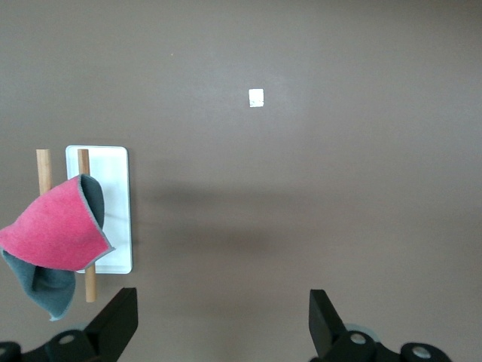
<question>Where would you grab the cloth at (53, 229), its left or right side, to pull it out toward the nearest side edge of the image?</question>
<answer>Left</answer>
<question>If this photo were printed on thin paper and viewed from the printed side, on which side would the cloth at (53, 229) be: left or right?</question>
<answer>Left</answer>
